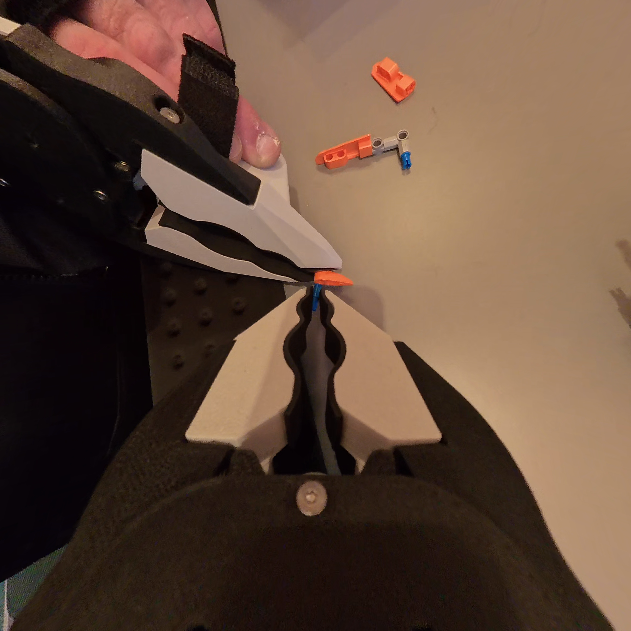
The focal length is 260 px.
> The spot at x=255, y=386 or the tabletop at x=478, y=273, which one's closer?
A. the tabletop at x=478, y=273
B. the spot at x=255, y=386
B
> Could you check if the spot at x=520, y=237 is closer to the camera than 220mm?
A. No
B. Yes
B
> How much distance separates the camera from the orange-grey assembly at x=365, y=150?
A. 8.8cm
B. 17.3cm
B
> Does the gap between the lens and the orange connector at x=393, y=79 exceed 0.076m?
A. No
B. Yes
B
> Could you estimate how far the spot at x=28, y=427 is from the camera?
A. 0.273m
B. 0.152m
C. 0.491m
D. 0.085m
B
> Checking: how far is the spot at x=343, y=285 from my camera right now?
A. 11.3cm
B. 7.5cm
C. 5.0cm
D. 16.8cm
D
